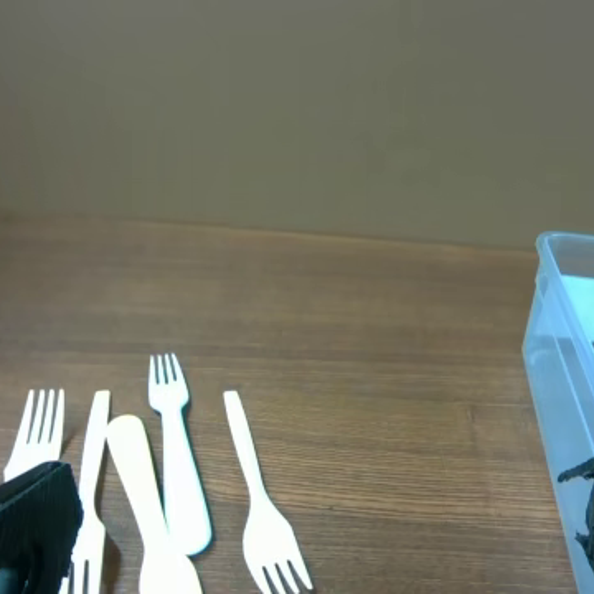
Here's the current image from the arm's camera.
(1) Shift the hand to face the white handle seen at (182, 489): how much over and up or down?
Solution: 84 millimeters to the left and 151 millimeters down
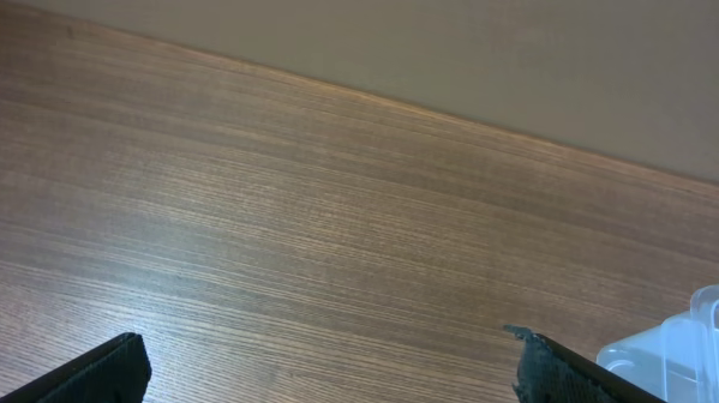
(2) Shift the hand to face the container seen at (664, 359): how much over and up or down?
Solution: 231 millimeters to the right and 138 millimeters down
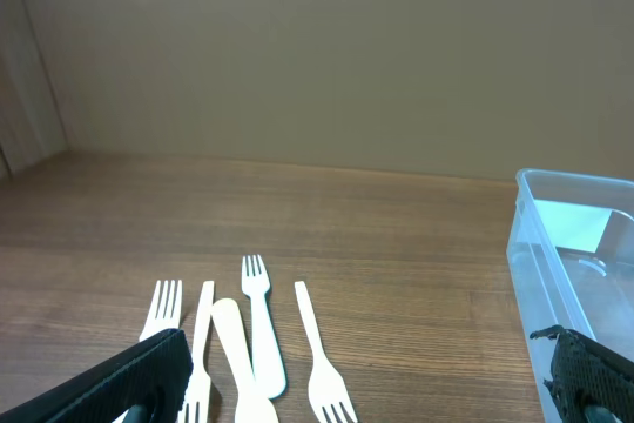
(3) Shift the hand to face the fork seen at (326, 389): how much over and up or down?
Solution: 32 millimeters to the left and 161 millimeters down
